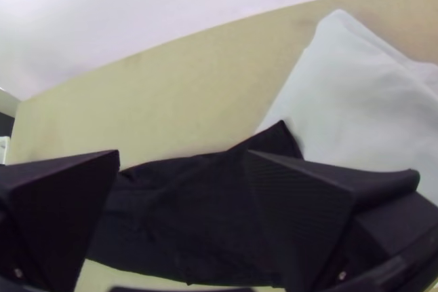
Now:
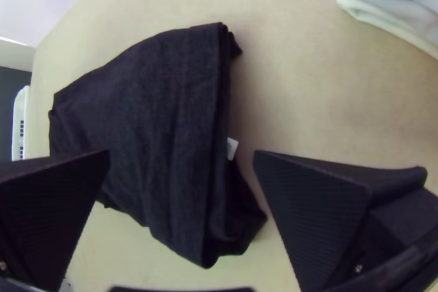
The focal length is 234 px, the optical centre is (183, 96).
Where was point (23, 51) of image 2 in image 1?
[8, 99]
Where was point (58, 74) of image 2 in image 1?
[50, 145]
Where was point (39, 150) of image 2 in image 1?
hidden
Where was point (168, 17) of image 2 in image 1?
[152, 136]
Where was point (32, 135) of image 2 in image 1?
hidden
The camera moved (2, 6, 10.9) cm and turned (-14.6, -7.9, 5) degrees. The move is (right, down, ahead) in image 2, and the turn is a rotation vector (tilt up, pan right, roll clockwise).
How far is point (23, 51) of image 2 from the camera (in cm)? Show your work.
Same point in image 1: (8, 99)
Lens distortion: too large to triangulate
Depth ≈ 104.9 cm
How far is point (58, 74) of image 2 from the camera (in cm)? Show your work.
Same point in image 1: (50, 145)
Lens distortion: too large to triangulate
Depth ≈ 45.8 cm
